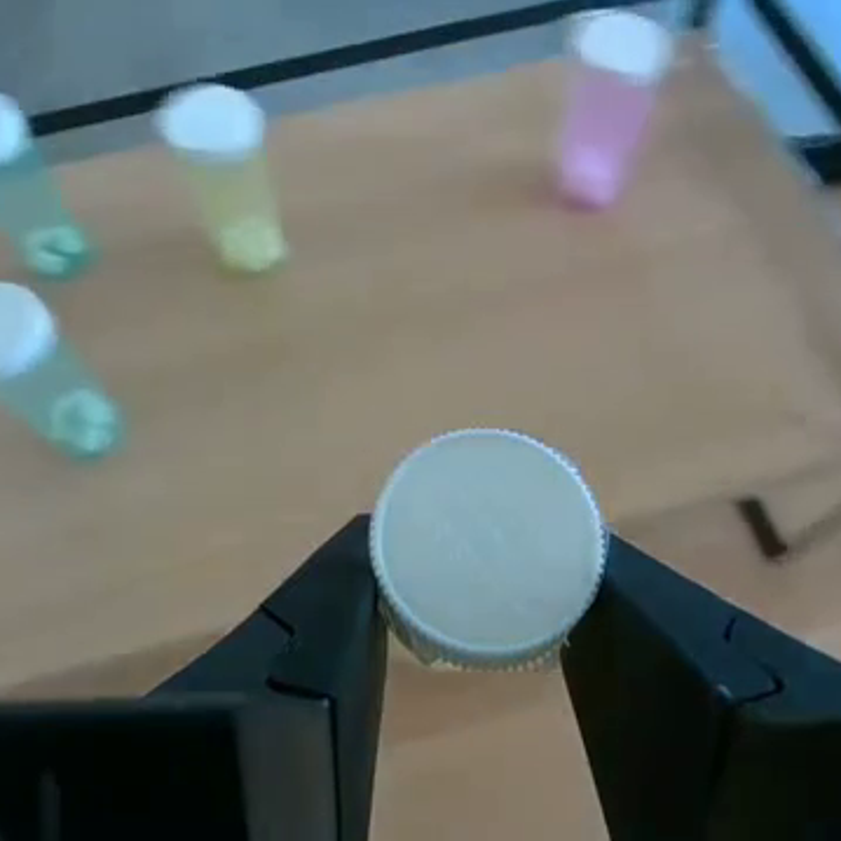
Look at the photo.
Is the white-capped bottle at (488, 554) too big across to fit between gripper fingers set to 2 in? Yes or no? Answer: no
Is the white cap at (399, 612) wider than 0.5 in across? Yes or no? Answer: yes
